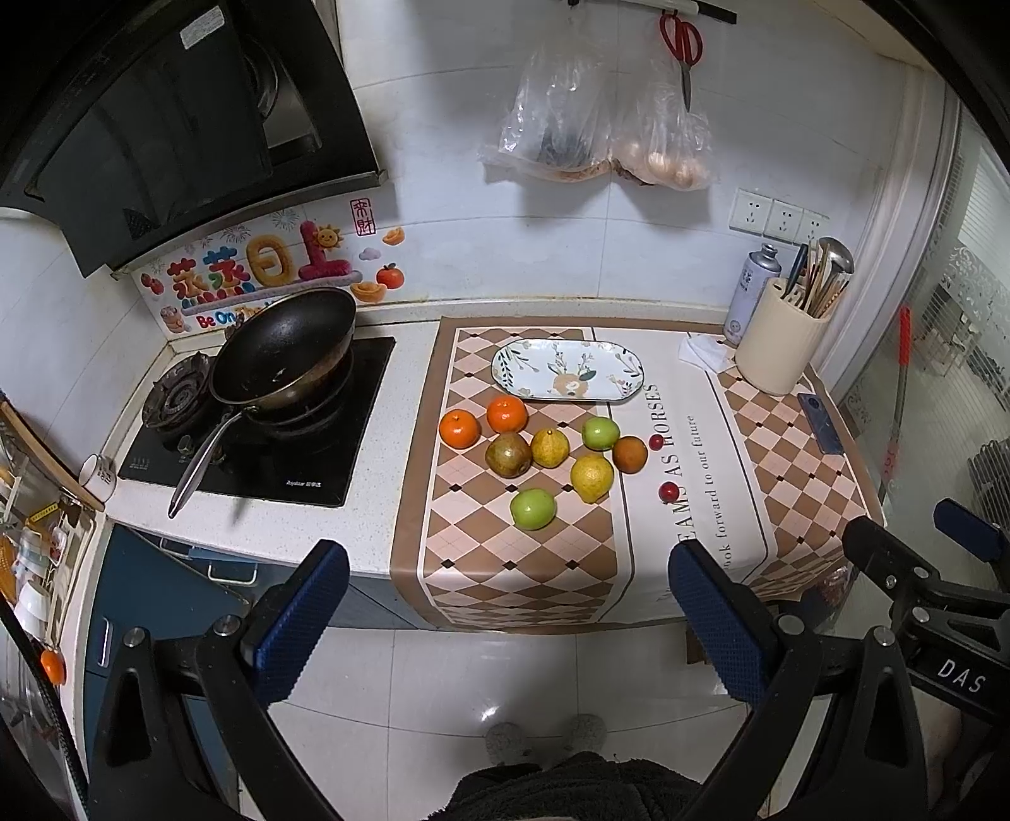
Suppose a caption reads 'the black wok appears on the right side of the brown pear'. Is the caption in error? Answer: yes
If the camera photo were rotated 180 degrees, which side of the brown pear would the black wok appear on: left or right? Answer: right
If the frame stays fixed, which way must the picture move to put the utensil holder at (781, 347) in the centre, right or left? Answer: left
